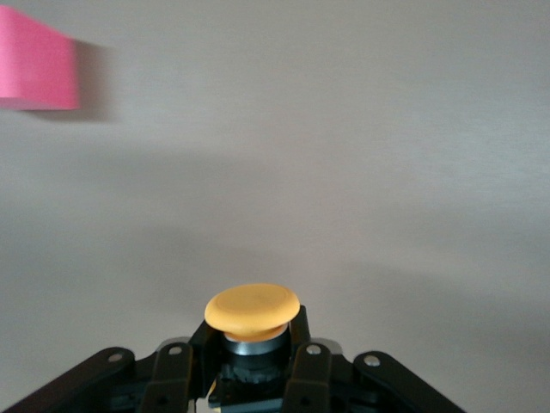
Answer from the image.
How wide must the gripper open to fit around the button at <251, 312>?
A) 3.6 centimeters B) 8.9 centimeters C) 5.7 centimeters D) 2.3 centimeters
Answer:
A
